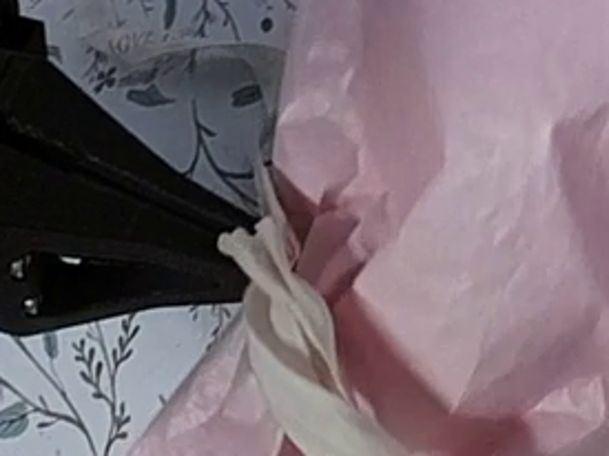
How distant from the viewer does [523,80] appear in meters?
0.12

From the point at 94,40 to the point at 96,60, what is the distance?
0.57 inches

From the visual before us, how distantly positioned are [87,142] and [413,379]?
8.8 cm

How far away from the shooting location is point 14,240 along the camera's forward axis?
0.501 ft

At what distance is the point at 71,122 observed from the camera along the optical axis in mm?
168

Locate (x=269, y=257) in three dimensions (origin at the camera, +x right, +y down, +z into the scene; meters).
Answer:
(-0.007, 0.006, 0.156)

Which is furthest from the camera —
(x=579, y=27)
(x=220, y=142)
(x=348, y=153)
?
(x=220, y=142)

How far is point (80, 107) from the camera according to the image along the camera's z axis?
17.1cm

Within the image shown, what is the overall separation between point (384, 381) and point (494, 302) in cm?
2.8

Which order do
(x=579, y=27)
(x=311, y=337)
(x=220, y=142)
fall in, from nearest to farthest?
(x=579, y=27) → (x=311, y=337) → (x=220, y=142)

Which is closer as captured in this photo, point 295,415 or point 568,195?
point 568,195

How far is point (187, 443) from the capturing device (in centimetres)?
18.6

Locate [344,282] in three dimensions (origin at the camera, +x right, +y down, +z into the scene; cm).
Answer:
(0.8, 1.1, 15.2)

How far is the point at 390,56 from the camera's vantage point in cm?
15.2

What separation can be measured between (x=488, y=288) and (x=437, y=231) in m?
0.01

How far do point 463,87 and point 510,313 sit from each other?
42mm

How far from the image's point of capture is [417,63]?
0.460 ft

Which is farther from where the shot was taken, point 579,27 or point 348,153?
point 348,153

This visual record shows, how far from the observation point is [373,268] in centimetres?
14.5

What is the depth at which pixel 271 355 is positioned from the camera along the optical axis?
5.71 inches

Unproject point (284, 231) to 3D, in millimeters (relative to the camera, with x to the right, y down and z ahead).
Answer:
(-4, 1, 166)

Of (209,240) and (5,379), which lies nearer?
(209,240)

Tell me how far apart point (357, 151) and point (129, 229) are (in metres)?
0.05
